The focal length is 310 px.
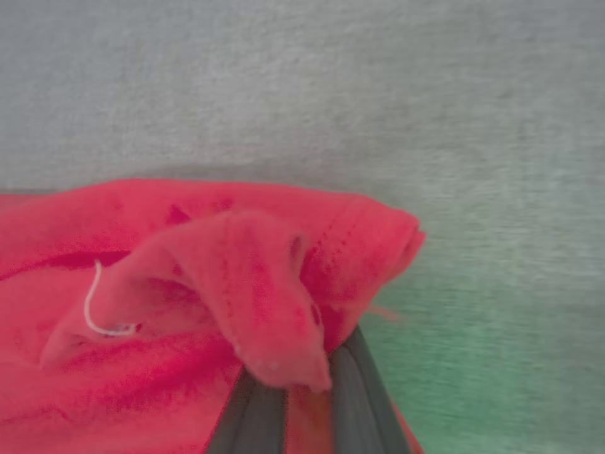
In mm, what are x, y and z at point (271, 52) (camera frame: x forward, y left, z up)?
(120, 12, 68)

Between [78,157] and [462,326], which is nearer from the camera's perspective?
[462,326]

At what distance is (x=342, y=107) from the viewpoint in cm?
11.2

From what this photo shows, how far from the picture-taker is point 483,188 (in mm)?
100

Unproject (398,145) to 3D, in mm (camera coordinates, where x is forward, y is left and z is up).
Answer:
(107, -33, 28)

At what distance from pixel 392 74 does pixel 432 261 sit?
2.63 inches

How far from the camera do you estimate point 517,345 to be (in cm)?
9.6

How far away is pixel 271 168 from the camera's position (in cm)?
11.6

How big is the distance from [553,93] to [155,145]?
0.146m

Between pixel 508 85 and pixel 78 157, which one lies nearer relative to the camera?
pixel 508 85

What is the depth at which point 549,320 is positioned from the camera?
94mm

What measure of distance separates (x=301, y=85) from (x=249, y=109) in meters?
0.022

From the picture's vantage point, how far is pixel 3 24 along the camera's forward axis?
165mm

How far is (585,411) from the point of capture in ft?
0.296

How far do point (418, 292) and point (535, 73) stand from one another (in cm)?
8.2

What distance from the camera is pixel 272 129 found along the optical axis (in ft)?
0.384
